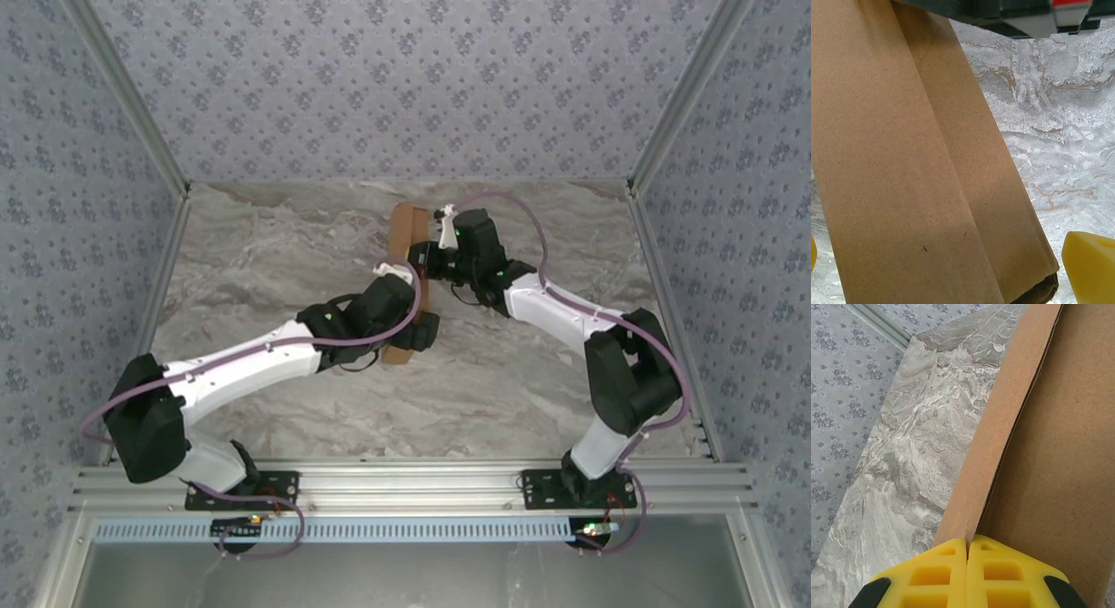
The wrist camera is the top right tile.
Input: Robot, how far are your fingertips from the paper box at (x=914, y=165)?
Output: approx. 3.2 cm
